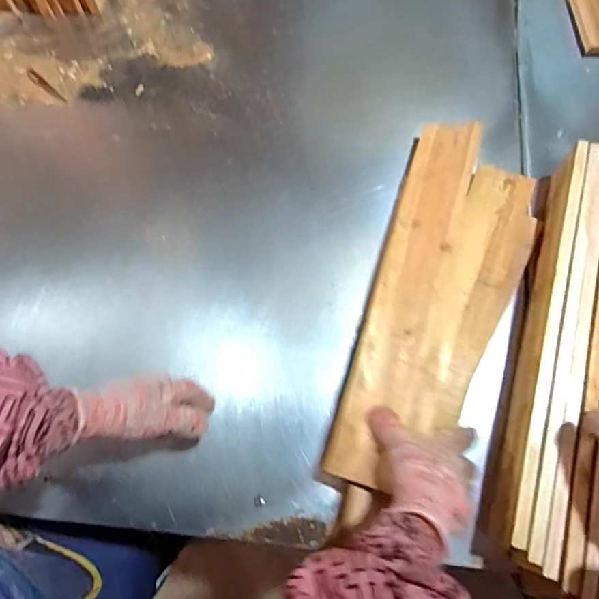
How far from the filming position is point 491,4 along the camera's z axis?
0.782 m

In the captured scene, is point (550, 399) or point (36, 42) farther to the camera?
point (36, 42)

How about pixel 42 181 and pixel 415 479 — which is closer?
pixel 415 479

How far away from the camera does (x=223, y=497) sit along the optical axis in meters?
0.558

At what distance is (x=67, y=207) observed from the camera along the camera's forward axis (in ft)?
2.272

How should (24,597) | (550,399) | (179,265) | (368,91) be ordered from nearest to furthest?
(24,597), (550,399), (179,265), (368,91)

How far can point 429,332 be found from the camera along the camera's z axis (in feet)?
1.863

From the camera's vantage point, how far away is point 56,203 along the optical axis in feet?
2.269

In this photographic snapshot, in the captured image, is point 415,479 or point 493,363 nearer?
point 415,479

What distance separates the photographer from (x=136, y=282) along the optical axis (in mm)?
670

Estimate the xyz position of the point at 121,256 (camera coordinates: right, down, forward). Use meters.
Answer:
(-0.252, -0.061, 0.680)

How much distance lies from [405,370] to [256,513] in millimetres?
238

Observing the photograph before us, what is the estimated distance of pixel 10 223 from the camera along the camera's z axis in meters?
0.694

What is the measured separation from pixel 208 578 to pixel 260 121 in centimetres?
109.0

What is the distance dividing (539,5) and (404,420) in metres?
0.718

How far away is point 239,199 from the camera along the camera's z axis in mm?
684

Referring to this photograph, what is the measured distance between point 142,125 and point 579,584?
777 millimetres

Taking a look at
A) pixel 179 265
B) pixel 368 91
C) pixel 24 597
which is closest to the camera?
pixel 24 597

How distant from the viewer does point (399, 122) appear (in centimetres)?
72.3

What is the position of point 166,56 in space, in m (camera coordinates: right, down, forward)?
(-0.207, -0.379, 0.746)

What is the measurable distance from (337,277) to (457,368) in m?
0.188

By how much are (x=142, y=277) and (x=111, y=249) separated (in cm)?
6.3

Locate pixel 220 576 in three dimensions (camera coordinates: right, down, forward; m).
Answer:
(-0.199, 0.692, 1.197)
